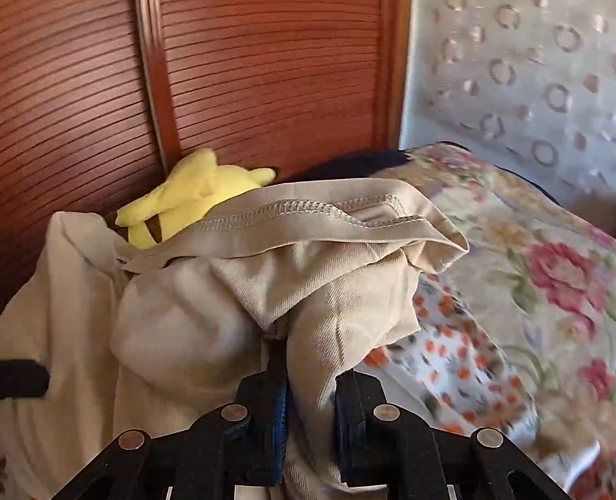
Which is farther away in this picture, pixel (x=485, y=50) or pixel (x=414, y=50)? pixel (x=414, y=50)
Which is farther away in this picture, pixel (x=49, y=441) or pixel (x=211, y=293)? pixel (x=49, y=441)
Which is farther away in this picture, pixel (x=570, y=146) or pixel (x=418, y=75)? pixel (x=418, y=75)
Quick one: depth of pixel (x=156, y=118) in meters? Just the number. 0.56
